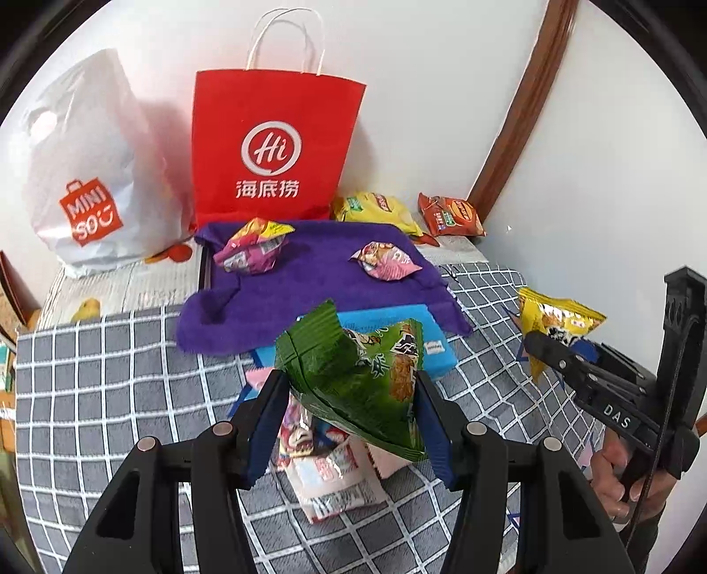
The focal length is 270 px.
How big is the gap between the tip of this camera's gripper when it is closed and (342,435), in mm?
122

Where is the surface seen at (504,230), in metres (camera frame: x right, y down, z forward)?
(0.431, -0.212, 0.642)

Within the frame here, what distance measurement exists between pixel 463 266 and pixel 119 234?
1.943ft

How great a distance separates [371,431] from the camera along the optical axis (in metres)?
0.102

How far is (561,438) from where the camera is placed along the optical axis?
0.914 feet

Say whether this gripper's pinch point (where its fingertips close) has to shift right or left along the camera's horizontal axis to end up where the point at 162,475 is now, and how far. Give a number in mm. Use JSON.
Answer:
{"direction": "left", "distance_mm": 51}

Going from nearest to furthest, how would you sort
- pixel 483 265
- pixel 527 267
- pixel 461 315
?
1. pixel 461 315
2. pixel 483 265
3. pixel 527 267

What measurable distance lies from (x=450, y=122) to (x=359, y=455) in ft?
2.122

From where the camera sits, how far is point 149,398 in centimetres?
20.8

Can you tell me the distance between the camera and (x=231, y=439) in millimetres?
67

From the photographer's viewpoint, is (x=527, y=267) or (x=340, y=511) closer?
(x=340, y=511)

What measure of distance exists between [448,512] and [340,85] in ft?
1.699

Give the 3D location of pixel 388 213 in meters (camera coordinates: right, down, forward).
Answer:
(0.079, -0.185, 0.514)

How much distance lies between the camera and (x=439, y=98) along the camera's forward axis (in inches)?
16.65

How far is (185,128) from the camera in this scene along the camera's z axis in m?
0.308

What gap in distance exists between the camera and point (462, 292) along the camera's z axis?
1.469ft

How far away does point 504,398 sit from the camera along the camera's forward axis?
0.315 m

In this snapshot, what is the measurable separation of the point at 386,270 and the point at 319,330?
0.996 ft

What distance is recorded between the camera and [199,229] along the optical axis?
346 millimetres

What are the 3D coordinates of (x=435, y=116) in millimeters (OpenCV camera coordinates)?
(187, -409, 459)

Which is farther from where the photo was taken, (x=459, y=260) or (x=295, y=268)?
(x=459, y=260)

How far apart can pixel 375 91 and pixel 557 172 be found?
0.463 m

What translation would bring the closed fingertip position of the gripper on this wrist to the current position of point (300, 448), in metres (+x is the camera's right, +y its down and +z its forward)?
(-0.041, 0.086, 0.078)

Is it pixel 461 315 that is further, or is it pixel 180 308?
pixel 461 315

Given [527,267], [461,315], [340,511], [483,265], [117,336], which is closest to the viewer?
[340,511]

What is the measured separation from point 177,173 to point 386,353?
1.426 feet

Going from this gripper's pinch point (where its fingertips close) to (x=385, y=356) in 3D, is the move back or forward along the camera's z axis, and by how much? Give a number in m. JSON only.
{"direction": "back", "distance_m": 0.025}
